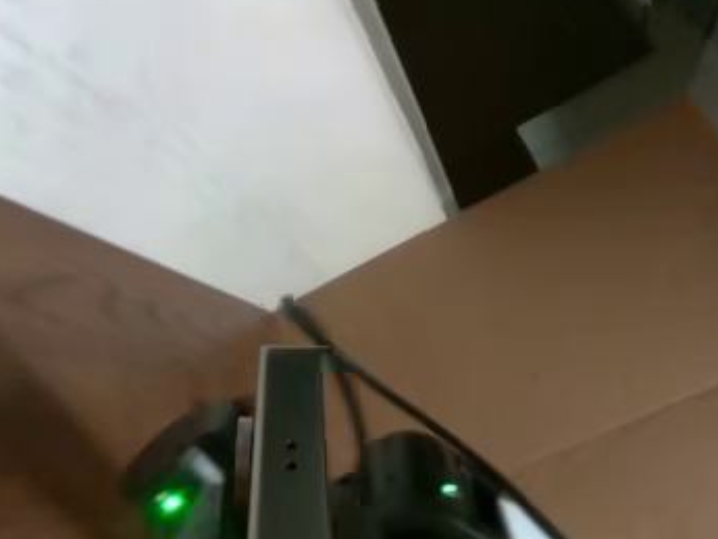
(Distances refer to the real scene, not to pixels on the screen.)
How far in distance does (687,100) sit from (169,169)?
2.546 feet

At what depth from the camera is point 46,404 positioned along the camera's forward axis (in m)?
0.531

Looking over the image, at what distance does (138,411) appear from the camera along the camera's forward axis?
66.2 centimetres

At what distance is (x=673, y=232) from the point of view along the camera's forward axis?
1.015 meters

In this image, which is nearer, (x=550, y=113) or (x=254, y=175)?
(x=254, y=175)

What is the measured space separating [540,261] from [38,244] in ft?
2.408

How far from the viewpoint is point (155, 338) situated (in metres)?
0.771

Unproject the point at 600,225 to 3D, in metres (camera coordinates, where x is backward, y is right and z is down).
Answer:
(-1.050, 0.358, -0.065)

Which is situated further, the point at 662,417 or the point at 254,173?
the point at 662,417

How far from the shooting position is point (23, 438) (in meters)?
0.487

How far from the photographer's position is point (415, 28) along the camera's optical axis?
2.482ft

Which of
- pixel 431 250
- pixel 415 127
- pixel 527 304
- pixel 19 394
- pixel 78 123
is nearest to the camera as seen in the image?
pixel 19 394

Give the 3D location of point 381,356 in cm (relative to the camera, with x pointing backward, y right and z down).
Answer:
(-112.2, 3.4, 14.4)

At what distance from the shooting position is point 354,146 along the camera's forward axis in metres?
0.818

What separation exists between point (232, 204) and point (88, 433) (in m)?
0.344

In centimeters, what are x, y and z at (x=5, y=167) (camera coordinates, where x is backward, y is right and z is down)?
(-57.6, -31.5, -9.1)

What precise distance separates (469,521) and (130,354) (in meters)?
0.492

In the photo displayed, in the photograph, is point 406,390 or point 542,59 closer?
point 542,59

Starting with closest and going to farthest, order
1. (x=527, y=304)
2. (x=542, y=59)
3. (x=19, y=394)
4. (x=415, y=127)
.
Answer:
(x=19, y=394) → (x=415, y=127) → (x=542, y=59) → (x=527, y=304)

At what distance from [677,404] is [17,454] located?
2.824 ft

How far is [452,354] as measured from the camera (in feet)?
3.565

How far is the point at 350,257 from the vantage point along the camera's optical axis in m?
1.131

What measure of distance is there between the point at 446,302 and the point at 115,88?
68.5 cm
